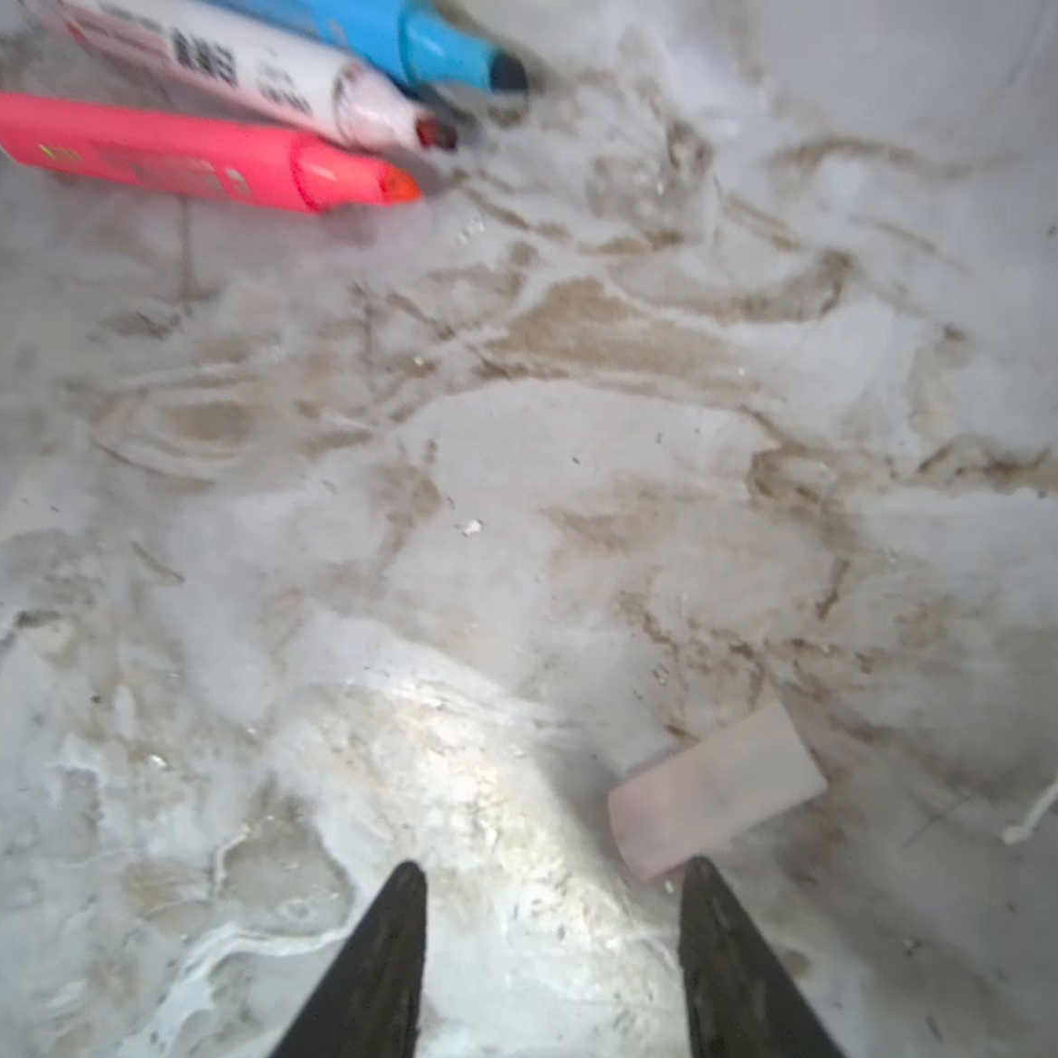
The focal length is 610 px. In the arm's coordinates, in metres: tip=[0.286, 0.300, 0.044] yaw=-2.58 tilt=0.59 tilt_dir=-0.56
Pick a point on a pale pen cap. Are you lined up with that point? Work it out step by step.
Pale pen cap: pixel (716, 792)
Where the gripper would land: (596, 829)
Gap right in the image ≈ 0.023 m
Gap up in the image ≈ 0.009 m
Image right, in the arm's axes = (cos(yaw), sin(yaw)) = (cos(-2.58), sin(-2.58)) = (-0.846, -0.533)
Image up, in the arm's axes = (-sin(yaw), cos(yaw)) = (0.533, -0.846)
Move = gap right × image right + gap up × image up = 0.023 × (-0.846, -0.533) + 0.009 × (0.533, -0.846) = (-0.015, -0.020) m
Target = tip + move = (0.286, 0.300) + (-0.015, -0.020) = (0.271, 0.280) m
Distance to move = √((-0.015)² + (-0.020)²) = 0.025 m
Lined up (within 0.02 m)? 0.025 ≥ 0.02, so no
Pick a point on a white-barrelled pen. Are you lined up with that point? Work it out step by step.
White-barrelled pen: pixel (259, 71)
Where the gripper would land: (596, 829)
Gap right in the image ≈ -0.068 m
Gap up in the image ≈ 0.144 m
Image right, in the arm's axes = (cos(yaw), sin(yaw)) = (cos(-2.58), sin(-2.58)) = (-0.846, -0.533)
Image up, in the arm's axes = (-sin(yaw), cos(yaw)) = (0.533, -0.846)
Move = gap right × image right + gap up × image up = -0.068 × (-0.846, -0.533) + 0.144 × (0.533, -0.846) = (0.134, -0.086) m
Target = tip + move = (0.286, 0.300) + (0.134, -0.086) = (0.420, 0.214) m
Distance to move = √(0.134² + (-0.086)²) = 0.159 m
Lined up (within 0.02 m)? 0.159 ≥ 0.02, so no
